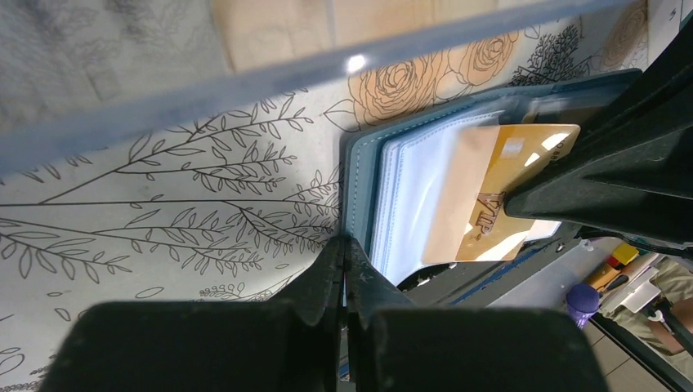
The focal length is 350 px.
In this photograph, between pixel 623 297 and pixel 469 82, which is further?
pixel 623 297

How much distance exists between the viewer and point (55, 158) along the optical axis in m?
0.07

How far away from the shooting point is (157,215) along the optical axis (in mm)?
97

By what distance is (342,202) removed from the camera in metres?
0.14

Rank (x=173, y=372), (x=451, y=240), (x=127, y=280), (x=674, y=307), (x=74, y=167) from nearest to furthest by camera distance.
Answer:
(x=173, y=372) → (x=74, y=167) → (x=127, y=280) → (x=451, y=240) → (x=674, y=307)

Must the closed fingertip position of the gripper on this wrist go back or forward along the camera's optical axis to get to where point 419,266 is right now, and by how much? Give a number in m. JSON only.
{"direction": "forward", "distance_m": 0.036}

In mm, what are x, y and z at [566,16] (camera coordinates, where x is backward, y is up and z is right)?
(-141, 74, 89)

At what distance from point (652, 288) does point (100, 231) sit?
1568 millimetres

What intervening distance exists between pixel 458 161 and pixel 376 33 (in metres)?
0.07

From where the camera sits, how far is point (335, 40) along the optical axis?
0.09 meters

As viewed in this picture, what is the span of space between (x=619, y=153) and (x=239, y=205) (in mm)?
148

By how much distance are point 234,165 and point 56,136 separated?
0.04 metres

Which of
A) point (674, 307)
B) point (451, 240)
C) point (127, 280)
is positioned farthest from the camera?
point (674, 307)

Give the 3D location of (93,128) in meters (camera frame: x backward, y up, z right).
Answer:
(-0.076, 0.015, -0.055)

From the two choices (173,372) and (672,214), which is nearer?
(173,372)

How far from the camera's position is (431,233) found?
171 mm

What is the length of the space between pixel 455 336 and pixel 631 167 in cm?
15.9

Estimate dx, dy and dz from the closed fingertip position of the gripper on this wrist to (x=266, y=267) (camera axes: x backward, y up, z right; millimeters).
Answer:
(14, -7, -30)

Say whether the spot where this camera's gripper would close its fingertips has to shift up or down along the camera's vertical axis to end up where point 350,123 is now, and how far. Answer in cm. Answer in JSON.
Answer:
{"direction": "up", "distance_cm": 4.3}

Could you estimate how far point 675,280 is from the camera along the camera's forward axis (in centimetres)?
123.7

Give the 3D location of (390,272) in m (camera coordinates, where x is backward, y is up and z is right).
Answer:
(-0.171, -0.035, 0.020)

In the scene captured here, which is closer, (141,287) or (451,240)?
(141,287)

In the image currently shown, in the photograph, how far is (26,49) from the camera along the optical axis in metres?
0.06

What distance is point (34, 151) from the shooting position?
0.238ft

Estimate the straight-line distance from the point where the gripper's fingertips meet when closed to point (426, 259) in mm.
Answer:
56

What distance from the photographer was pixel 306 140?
109mm

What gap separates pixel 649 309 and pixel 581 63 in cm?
142.8
